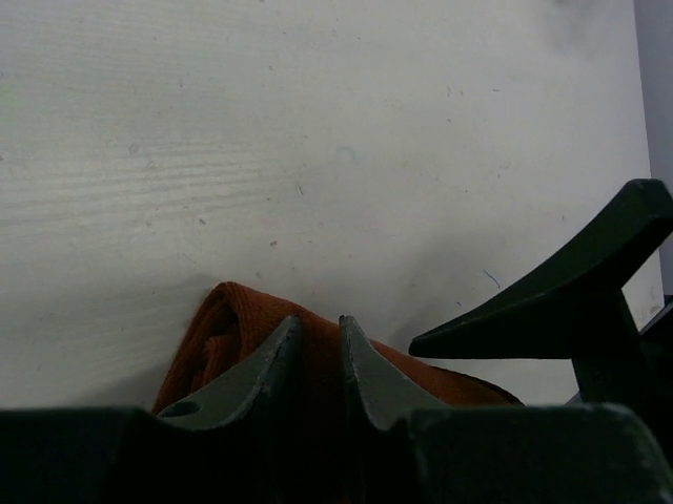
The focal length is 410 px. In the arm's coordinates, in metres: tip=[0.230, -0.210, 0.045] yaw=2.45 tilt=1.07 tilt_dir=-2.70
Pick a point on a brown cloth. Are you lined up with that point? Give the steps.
Brown cloth: at (237, 315)
Going straight down, the gripper lands at: (314, 322)
Gap right in the picture ≈ -0.026 m
Gap up in the picture ≈ 0.003 m
Picture right, in the arm's axes = (cos(yaw), sin(yaw)) = (cos(2.45), sin(2.45)) = (-0.770, 0.638)
Picture up, in the arm's axes = (-sin(yaw), cos(yaw)) = (-0.638, -0.770)
Move = gap right × picture right + gap up × picture up = -0.026 × (-0.770, 0.638) + 0.003 × (-0.638, -0.770) = (0.018, -0.019) m
Goal = tip + move = (0.230, -0.210) + (0.018, -0.019) = (0.248, -0.229) m
Length of the move = √(0.018² + (-0.019)²) = 0.026 m
Lined up (within 0.02 m)? 0.026 ≥ 0.02, so no
